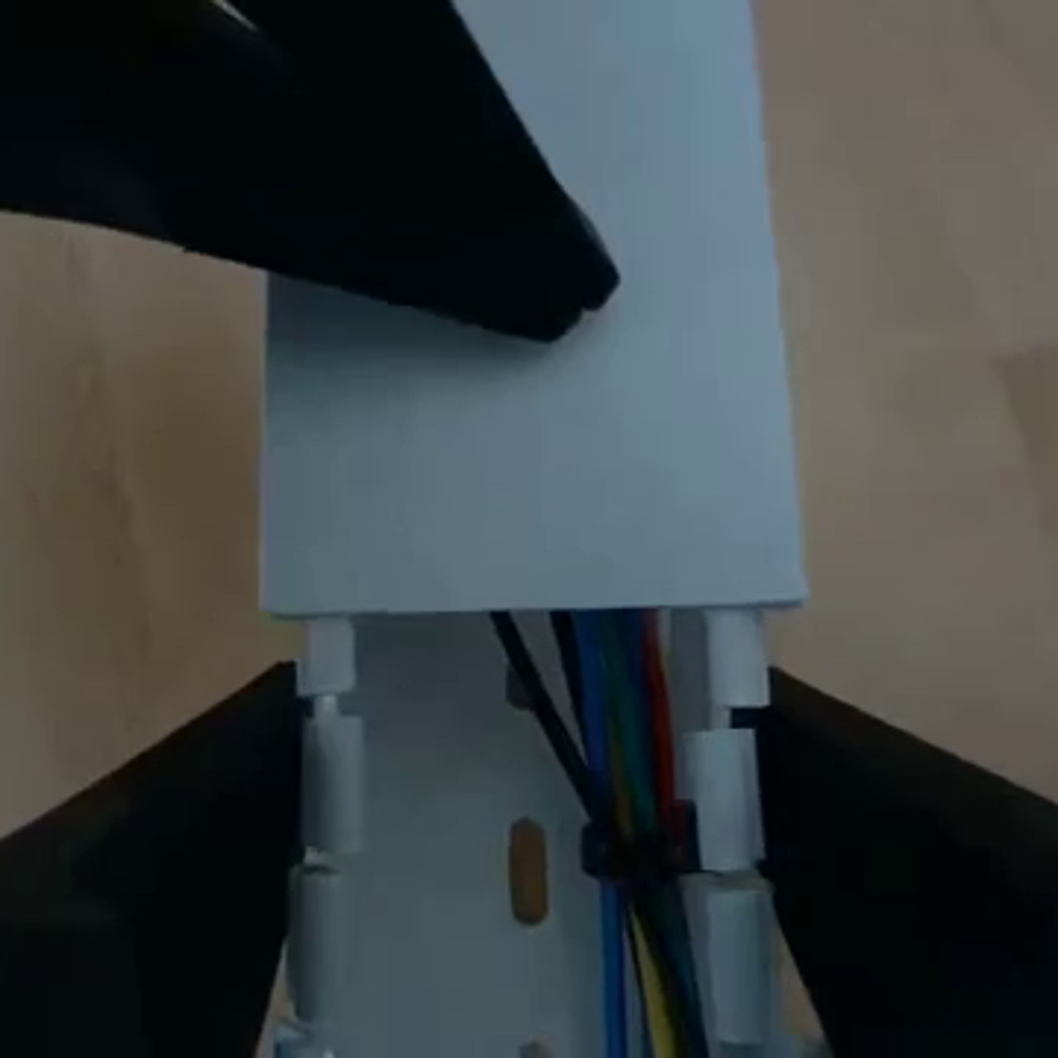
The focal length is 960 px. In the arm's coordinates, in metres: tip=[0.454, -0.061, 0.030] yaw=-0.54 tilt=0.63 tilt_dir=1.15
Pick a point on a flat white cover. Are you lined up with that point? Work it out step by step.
Flat white cover: pixel (524, 383)
Spot straight below the gripper: (532, 725)
Gap right in the image ≈ 0.001 m
Gap up in the image ≈ 0.026 m
Image right, in the arm's axes = (cos(yaw), sin(yaw)) = (cos(-0.54), sin(-0.54)) = (0.858, -0.514)
Image up, in the arm's axes = (-sin(yaw), cos(yaw)) = (0.514, 0.858)
Move = gap right × image right + gap up × image up = 0.001 × (0.858, -0.514) + 0.026 × (0.514, 0.858) = (0.014, 0.022) m
New position = tip + move = (0.454, -0.061) + (0.014, 0.022) = (0.468, -0.039) m
Length of the move = √(0.014² + 0.022²) = 0.026 m
Lined up (within 0.02 m)? 0.026 ≥ 0.02, so no
